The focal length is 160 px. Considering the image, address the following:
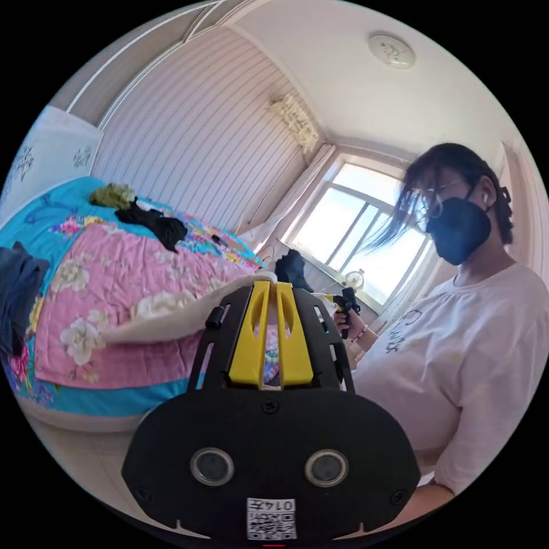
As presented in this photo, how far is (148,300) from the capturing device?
1.626 ft

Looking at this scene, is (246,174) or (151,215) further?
(246,174)

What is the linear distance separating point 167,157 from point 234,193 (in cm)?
119.6

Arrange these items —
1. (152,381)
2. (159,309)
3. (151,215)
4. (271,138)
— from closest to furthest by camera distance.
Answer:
(152,381), (159,309), (151,215), (271,138)

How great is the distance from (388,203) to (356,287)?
1.562 metres

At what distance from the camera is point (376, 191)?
2.266 metres

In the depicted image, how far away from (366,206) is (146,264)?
9.839 ft

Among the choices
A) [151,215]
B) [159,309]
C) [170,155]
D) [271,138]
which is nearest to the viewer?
[159,309]

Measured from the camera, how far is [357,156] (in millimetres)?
2294

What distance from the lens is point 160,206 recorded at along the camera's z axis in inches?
62.31

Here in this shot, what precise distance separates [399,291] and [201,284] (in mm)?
2344

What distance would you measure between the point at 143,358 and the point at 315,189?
3270 millimetres

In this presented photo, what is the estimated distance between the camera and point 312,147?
7.692 ft

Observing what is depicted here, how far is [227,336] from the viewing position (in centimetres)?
7.5

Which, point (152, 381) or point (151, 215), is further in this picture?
point (151, 215)

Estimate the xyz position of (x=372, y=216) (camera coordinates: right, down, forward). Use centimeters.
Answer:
(156.3, -103.9, 224.6)

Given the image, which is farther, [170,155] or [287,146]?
[287,146]

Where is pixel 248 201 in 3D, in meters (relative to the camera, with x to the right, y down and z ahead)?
(-0.506, -1.376, 2.586)

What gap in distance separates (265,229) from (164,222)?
1.942 m

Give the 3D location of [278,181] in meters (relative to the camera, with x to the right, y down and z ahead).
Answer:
(0.015, -1.829, 2.669)

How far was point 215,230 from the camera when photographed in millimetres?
2224

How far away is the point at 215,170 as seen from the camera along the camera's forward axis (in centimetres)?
193.6

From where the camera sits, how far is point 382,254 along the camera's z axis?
2.080 meters
